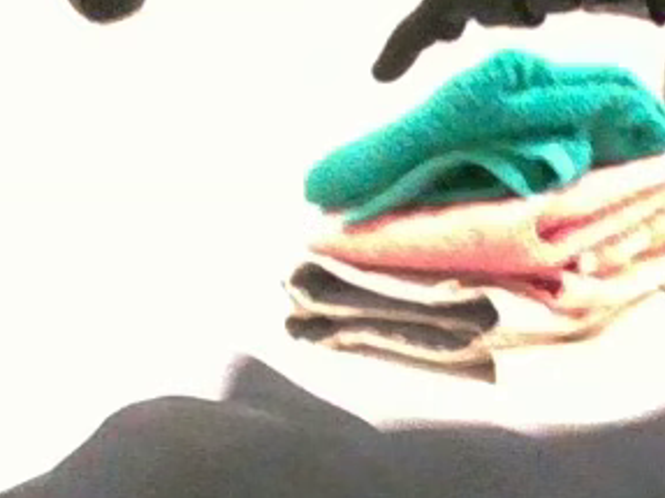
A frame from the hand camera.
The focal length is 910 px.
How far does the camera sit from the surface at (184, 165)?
It's about 0.85 m away.
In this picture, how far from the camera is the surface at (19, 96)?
0.73 m from the camera.
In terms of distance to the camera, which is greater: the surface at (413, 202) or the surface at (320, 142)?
My answer is the surface at (320, 142).
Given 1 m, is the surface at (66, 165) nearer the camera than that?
Yes
